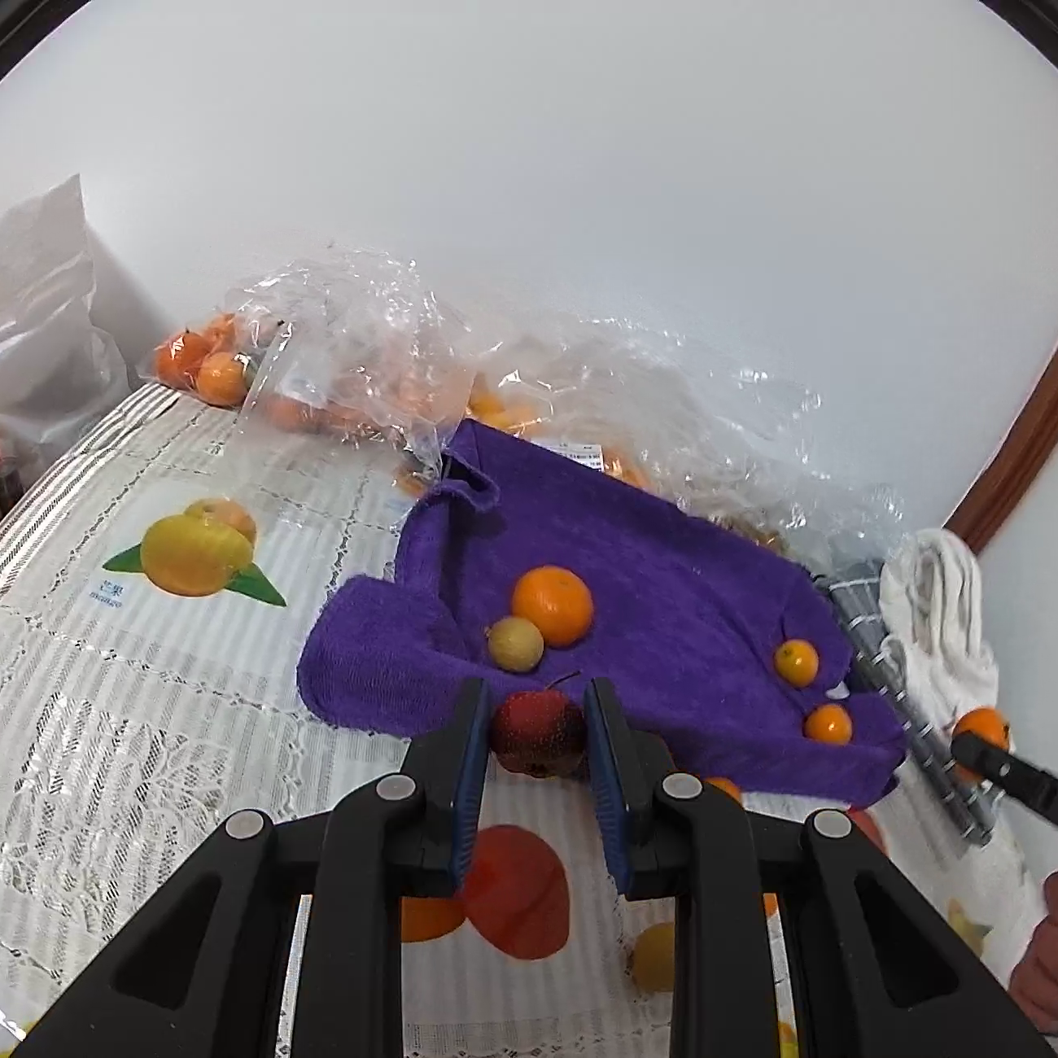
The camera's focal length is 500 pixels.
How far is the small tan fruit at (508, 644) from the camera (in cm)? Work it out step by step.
Actual size ≈ 2.5 cm
Edge pixels: (487, 644), (544, 644)
Size in the image = 544 - 487 = 57 px
Distance = focal length × actual size / size in the image = 500 × 2.5 / 57 = 21.9 cm
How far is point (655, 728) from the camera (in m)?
0.191
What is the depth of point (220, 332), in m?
0.267
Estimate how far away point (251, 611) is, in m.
0.184
